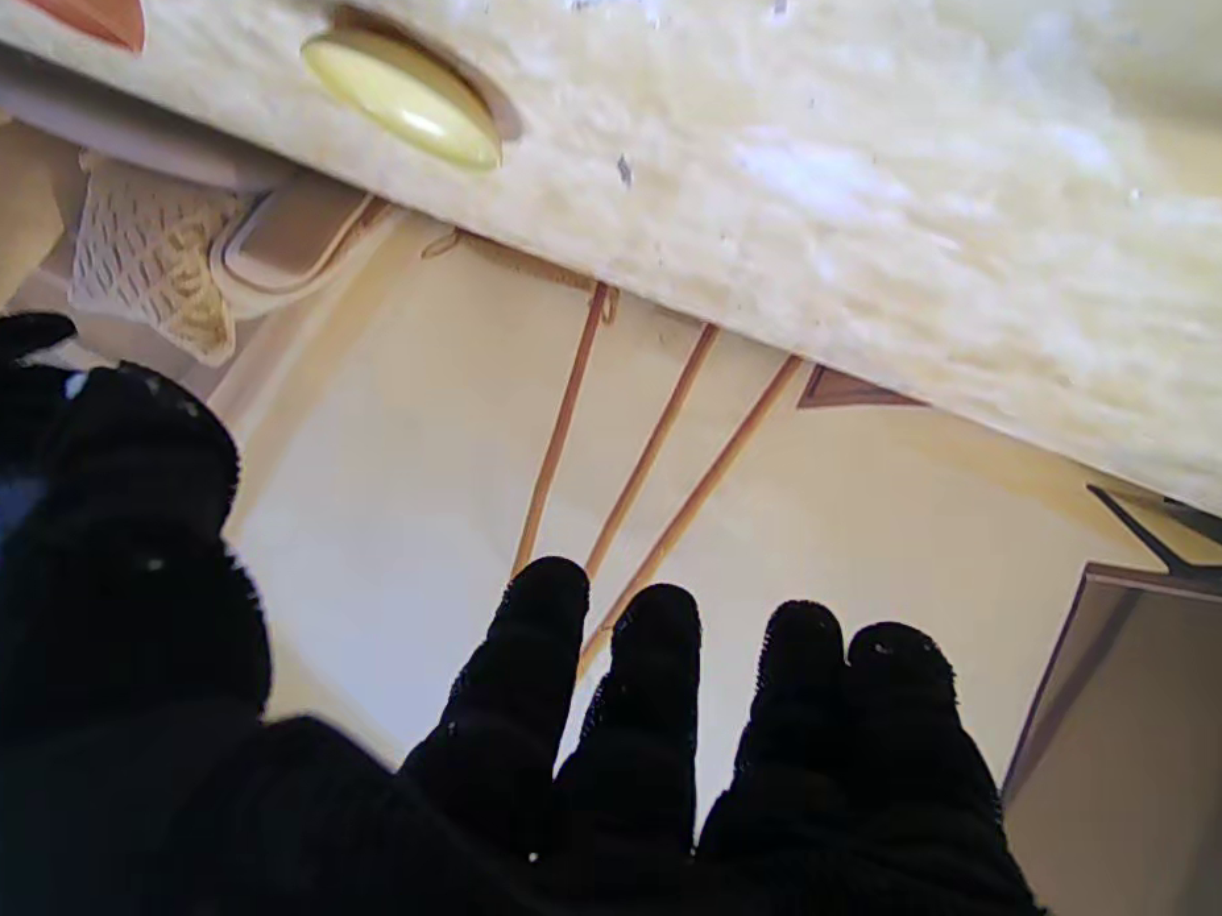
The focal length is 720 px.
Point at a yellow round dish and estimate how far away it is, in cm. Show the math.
Pixel: (401, 96)
Opposite edges: (318, 34), (501, 153)
Span in the image = √((501 − 318)² + (153 − 34)²) = 218 px
Physical span ≈ 9.3 cm
Depth = focal length × physical span / span in the image = 720 × 9.3 / 218 = 30.7 cm
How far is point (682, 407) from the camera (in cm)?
57.7
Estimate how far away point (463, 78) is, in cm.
31.7
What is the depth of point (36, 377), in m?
0.297
